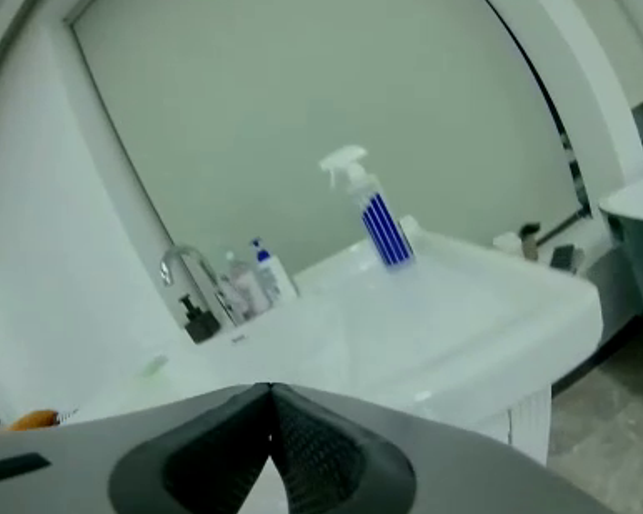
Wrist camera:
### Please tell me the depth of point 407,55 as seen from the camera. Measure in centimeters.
70.2 centimetres

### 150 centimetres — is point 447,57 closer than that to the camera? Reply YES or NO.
YES

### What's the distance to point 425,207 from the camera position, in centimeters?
81.0 centimetres

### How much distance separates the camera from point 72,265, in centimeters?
69.6 centimetres

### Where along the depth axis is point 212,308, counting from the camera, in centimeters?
89.0 centimetres

